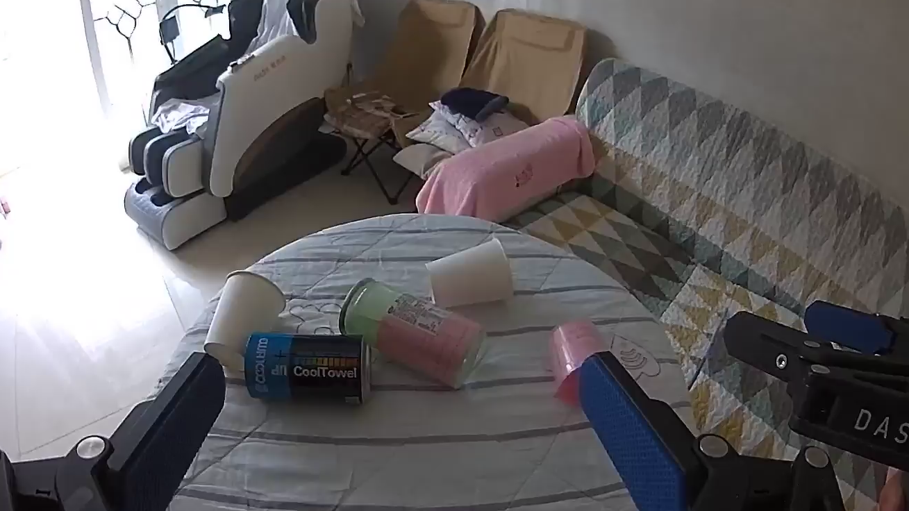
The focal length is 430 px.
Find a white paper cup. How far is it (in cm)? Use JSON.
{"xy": [476, 274], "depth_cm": 46.2}
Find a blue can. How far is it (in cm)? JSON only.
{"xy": [287, 365], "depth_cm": 35.8}
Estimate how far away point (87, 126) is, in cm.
217.8
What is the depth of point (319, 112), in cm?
207.7
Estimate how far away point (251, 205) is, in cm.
195.0
